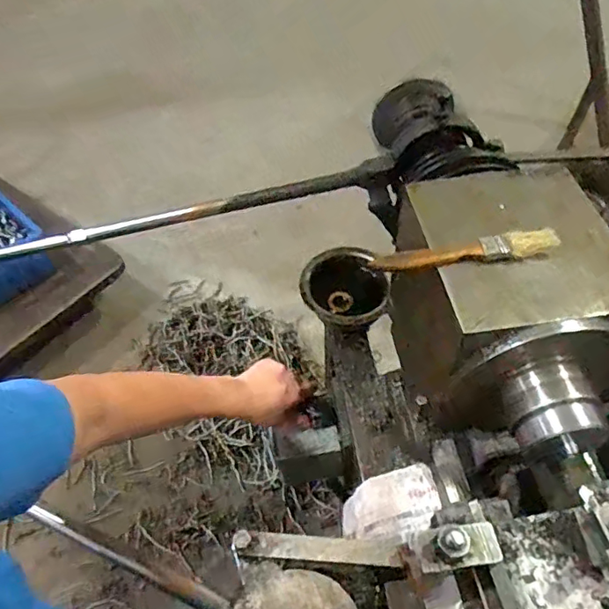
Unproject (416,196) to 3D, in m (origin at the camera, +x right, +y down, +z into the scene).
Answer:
(0.103, -0.099, 0.485)

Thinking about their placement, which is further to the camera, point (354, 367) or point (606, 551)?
point (354, 367)

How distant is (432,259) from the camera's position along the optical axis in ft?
1.38

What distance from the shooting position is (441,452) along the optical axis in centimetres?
50.7

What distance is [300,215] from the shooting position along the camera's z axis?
184.5 cm

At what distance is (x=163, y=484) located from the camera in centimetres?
135.0

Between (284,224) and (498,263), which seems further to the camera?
(284,224)

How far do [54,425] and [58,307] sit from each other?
1.28 m

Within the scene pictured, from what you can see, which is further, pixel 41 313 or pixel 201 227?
pixel 201 227

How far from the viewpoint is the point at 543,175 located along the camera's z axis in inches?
19.51

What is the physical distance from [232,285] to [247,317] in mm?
313

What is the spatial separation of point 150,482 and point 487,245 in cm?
118.9

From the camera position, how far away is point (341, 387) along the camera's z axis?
0.72 m

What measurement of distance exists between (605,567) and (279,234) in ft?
5.21

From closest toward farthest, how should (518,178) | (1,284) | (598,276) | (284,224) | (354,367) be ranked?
(598,276), (518,178), (354,367), (1,284), (284,224)

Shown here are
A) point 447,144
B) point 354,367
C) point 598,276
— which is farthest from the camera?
point 354,367

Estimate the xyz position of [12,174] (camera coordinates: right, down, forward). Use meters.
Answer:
(-1.374, -0.611, 2.490)

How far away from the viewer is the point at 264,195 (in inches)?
24.54

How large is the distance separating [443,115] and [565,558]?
1.414 feet

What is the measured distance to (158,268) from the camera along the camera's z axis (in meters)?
1.71

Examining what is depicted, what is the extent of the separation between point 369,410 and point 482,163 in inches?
13.29

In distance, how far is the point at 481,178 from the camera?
497 mm

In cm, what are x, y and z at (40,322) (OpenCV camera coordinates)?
(-76.4, 5.2, 152.7)
